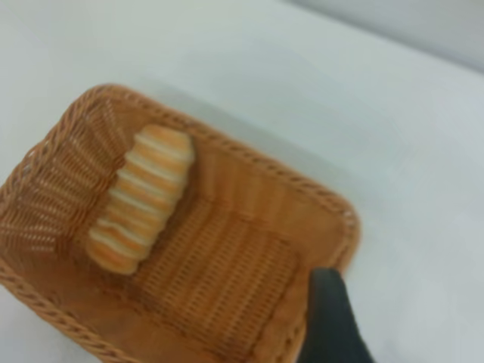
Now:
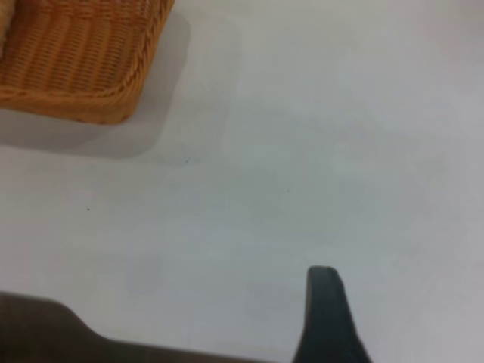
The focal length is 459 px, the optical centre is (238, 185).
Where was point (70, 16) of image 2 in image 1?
[233, 213]
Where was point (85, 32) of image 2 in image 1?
[241, 239]
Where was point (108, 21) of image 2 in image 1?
[269, 230]
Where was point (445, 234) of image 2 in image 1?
out of view
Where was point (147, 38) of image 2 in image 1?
[292, 339]
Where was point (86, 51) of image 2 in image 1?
[236, 263]
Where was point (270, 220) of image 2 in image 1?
out of view
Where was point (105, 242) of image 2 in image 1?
out of view
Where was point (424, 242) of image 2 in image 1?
out of view
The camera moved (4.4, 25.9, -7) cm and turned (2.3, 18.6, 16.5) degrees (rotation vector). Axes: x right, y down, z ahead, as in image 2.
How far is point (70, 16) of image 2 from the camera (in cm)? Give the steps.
Same point in image 1: (233, 213)
Lens distortion: small
With the camera's turn undone = (233, 213) rotated by (-2.3, -18.6, -16.5) degrees = (92, 256)
Shift in y = 256 - 16 = 240 px
Pixels from centre = 256 - 185 = 71 px
Depth = (focal length * move down - pixels from centre * move ahead) / shift = (459 * 25.9 - 71 * (-7)) / 240 = (11888.1 - (-497)) / 240 = 12385.1 / 240 = 51.6 cm
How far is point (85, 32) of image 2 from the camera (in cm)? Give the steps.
Same point in image 1: (241, 239)
Lens distortion: small
With the camera's turn undone = (241, 239) rotated by (-2.3, -18.6, -16.5) degrees = (108, 280)
Shift in y = 280 - 32 = 248 px
Pixels from centre = 280 - 185 = 95 px
Depth = (focal length * move down - pixels from centre * move ahead) / shift = (459 * 25.9 - 95 * (-7)) / 248 = (11888.1 - (-665)) / 248 = 12553.1 / 248 = 50.6 cm
